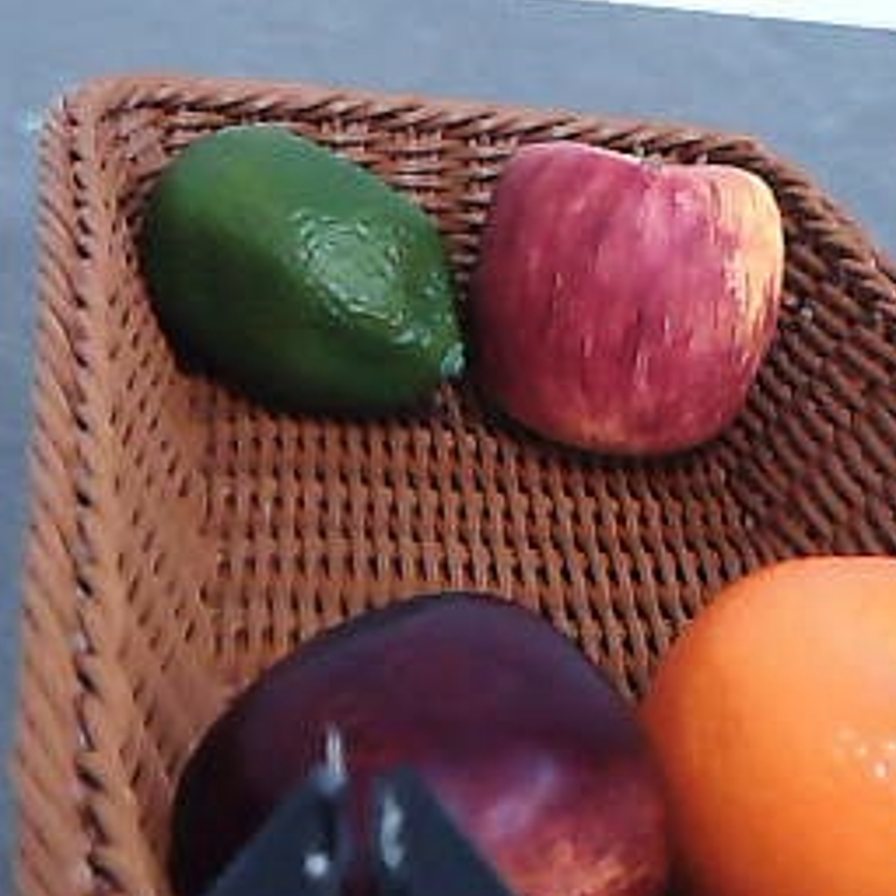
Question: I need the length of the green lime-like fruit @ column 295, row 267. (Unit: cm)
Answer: close to 8.1 cm

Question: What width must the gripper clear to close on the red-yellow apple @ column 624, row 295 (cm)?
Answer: 6.8 cm or so.

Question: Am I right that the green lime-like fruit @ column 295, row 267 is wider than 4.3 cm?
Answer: Yep

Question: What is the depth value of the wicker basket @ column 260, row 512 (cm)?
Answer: It's about 33.9 cm away.

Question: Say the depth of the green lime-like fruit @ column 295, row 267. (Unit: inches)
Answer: Estimated at 13.7 in.

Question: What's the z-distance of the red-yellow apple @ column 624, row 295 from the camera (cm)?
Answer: Its depth is about 34.0 cm.

